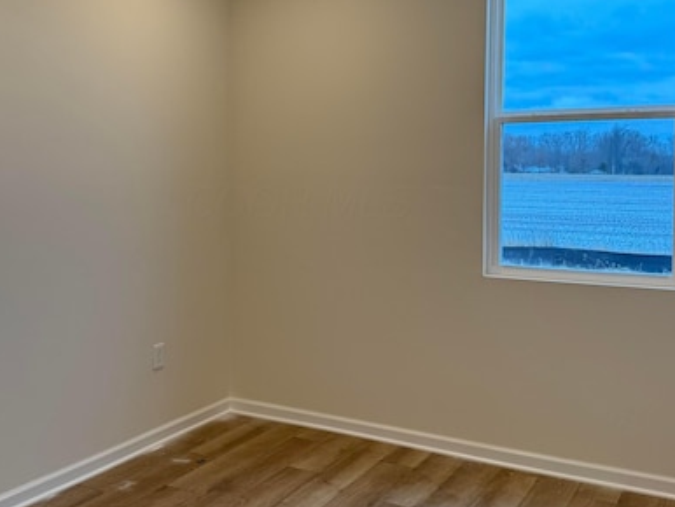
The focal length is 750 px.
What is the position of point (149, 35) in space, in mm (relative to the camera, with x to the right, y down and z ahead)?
(-892, -1033, 3479)

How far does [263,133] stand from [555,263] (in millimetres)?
1627

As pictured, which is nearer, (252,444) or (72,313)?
(72,313)

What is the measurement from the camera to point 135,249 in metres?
3.49

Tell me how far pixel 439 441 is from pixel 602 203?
1.35 meters

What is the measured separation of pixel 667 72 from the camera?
10.4ft

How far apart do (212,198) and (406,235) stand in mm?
1073

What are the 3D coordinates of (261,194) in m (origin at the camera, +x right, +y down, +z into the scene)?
(-0.41, -0.32, 4.05)

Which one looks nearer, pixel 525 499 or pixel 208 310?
pixel 525 499

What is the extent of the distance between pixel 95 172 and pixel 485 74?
180 cm

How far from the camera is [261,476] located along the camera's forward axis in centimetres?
339

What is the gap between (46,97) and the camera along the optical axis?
9.72 ft

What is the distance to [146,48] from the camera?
11.4ft

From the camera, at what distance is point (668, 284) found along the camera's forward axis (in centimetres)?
322

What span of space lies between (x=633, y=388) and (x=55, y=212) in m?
2.53

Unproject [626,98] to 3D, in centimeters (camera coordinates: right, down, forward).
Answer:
(123, -66, 324)

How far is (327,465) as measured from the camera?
3.53 metres

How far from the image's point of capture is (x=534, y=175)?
136 inches

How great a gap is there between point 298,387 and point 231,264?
756mm

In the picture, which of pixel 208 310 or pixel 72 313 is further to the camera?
pixel 208 310

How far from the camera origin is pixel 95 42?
317cm
